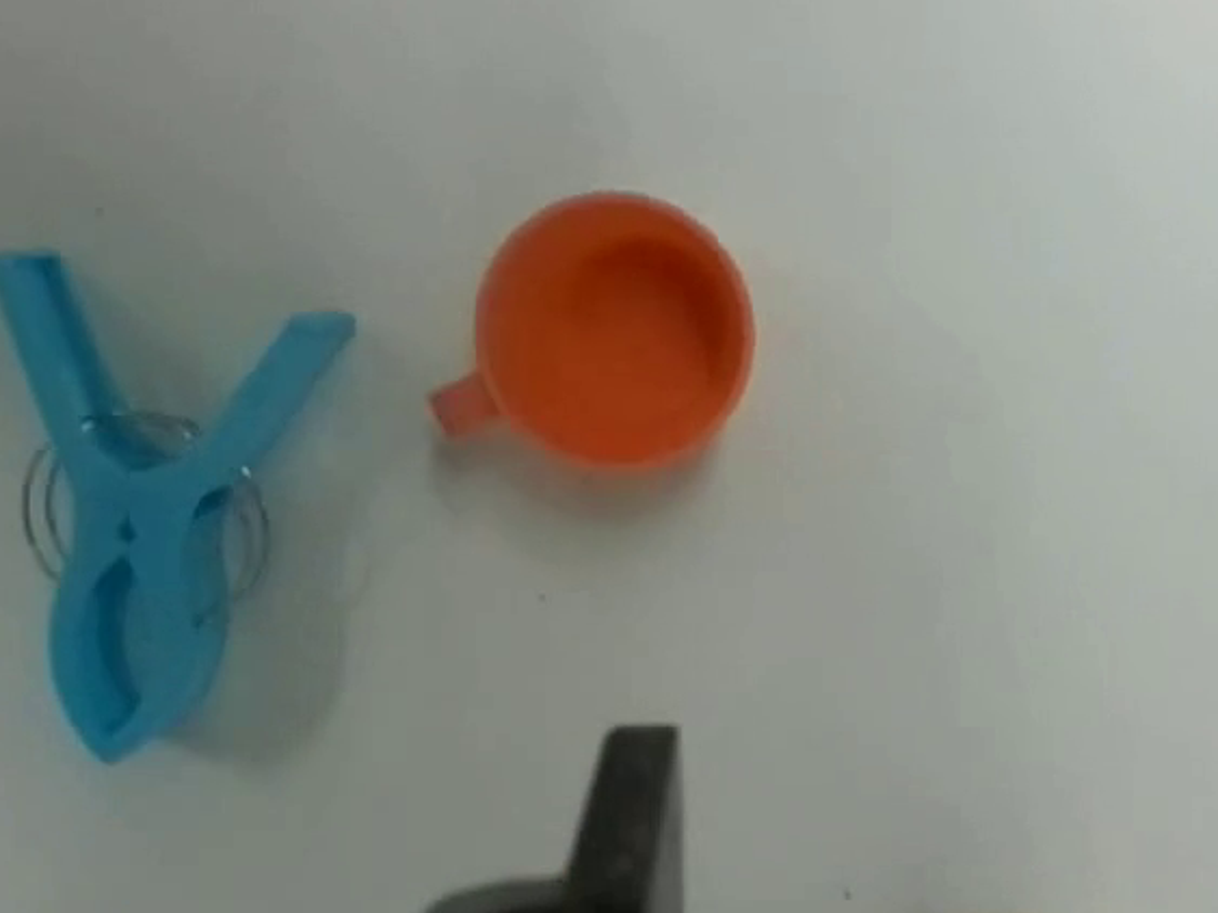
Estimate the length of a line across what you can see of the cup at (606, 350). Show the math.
True span ≈ 6.2 cm
Endpoints: (558, 464), (670, 204)
Apparent span = √((670 - 558)² + (464 - 204)²) = 283 px
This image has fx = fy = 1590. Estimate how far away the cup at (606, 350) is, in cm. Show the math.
Depth = focal length × true span / apparent span = 1590 × 6.2 / 283 = 34.8 cm
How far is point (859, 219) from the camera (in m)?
0.356
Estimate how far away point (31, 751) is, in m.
0.406
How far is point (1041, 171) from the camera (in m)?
0.351
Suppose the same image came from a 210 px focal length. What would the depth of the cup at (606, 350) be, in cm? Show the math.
Depth = focal length × true span / apparent span = 210 × 6.2 / 283 = 4.6 cm
